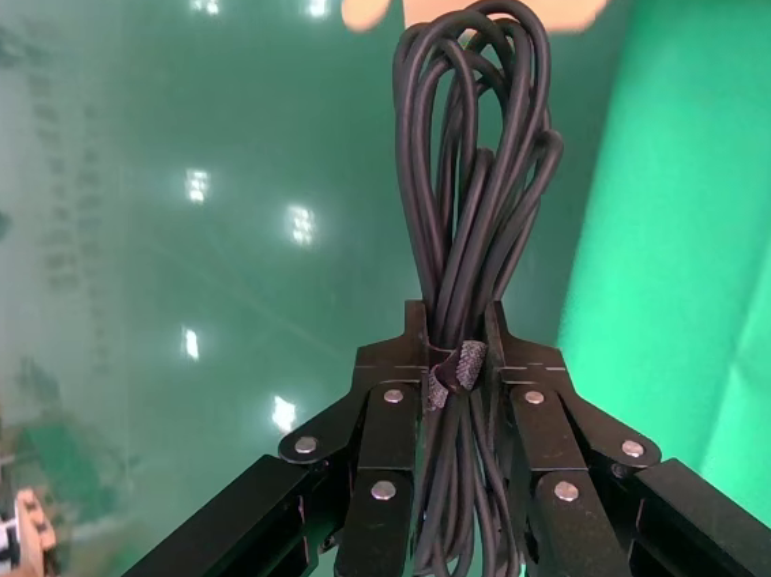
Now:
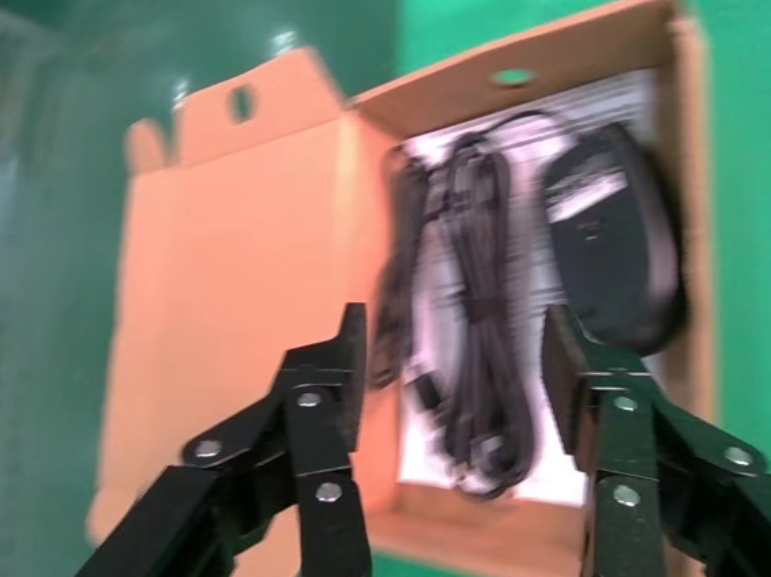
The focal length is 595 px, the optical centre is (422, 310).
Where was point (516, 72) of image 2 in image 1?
out of view
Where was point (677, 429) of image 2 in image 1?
on the gripper
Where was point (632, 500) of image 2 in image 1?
on the gripper
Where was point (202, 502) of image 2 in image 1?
on the gripper
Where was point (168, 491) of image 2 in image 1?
on the gripper
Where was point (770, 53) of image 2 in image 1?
out of view
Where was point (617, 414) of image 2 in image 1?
on the gripper
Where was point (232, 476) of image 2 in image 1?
on the gripper
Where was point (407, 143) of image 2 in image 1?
out of view
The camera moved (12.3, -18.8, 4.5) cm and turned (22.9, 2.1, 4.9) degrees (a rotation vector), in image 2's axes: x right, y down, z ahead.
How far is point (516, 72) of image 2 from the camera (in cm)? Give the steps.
Match in image 1: out of view, so can't triangulate
Depth by eye ≈ 26.8 cm
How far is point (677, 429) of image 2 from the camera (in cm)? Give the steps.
Match in image 1: it moves with the camera, so can't triangulate
Depth by eye ≈ 11.0 cm
